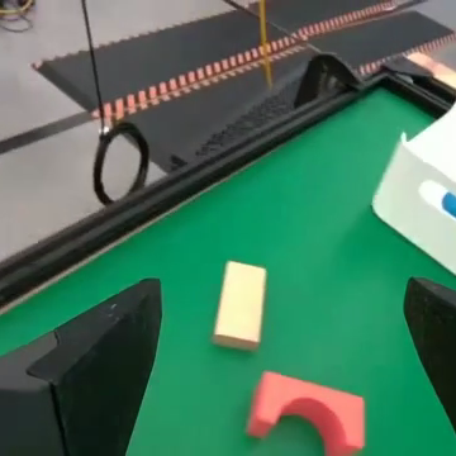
For moving the long tan block @ (238, 322) to the small notched red plastic block @ (286, 397), state the direction in the image: up or down.
A. down B. up
A
Is the gripper located right or left of the long tan block @ (238, 322) in the camera view?
A. left B. right
B
gripper needs to line up with the small notched red plastic block @ (286, 397) — move left or right?
A. left B. right
B
If the gripper were moved 0.058 m forward, would its fingertips pass beyond the long tan block @ (238, 322)?
A. No B. Yes
A
